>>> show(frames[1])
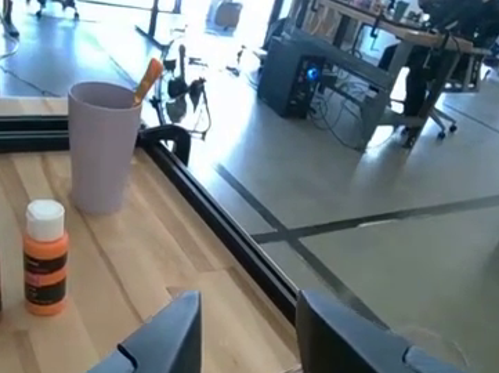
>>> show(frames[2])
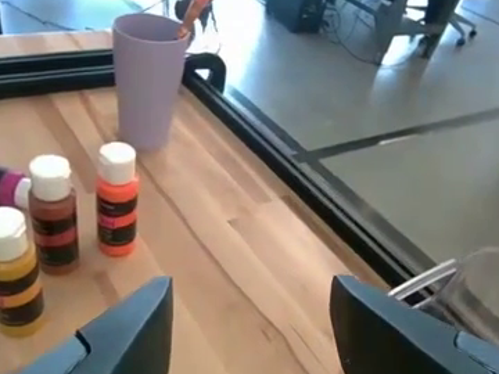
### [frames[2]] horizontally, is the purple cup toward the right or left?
Left.

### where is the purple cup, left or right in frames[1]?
Left.

